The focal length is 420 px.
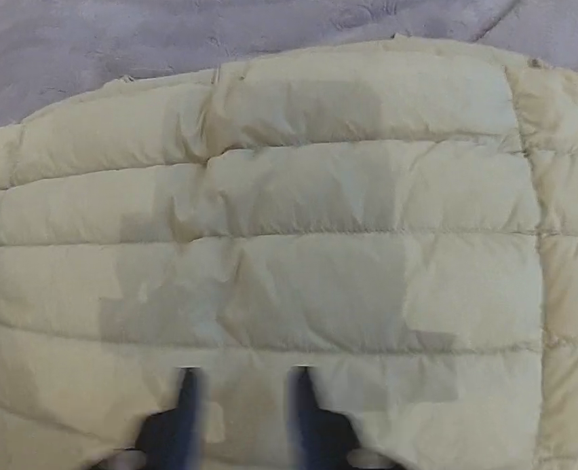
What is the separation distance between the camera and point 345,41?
0.241 metres

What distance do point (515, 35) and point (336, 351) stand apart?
221 mm

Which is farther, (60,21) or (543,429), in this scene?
(60,21)

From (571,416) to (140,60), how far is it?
32.6 cm

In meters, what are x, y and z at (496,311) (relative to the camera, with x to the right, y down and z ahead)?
(0.074, 0.025, 0.134)

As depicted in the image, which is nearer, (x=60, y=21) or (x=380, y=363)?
(x=380, y=363)

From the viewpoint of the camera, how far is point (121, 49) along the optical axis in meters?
0.284

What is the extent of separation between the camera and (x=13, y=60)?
0.346 meters

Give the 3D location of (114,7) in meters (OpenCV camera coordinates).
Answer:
(-0.141, -0.198, 0.298)

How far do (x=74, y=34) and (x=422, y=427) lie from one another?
1.230 ft

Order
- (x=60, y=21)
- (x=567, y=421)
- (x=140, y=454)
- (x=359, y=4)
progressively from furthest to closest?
(x=60, y=21), (x=359, y=4), (x=567, y=421), (x=140, y=454)

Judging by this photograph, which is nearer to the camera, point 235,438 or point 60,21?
point 235,438

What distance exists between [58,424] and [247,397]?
0.093m

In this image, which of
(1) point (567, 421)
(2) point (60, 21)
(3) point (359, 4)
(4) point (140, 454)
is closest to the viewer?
(4) point (140, 454)

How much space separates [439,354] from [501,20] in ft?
0.702

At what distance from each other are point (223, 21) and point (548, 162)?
0.755ft

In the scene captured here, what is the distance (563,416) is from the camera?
115mm

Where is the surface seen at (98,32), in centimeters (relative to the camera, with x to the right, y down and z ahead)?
(-15.2, -17.3, 29.5)

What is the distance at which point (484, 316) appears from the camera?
5.27 inches

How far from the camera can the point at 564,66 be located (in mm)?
203

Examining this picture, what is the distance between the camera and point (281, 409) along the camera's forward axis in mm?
139

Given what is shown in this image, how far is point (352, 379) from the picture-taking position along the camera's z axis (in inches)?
5.37

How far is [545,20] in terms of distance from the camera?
212 millimetres
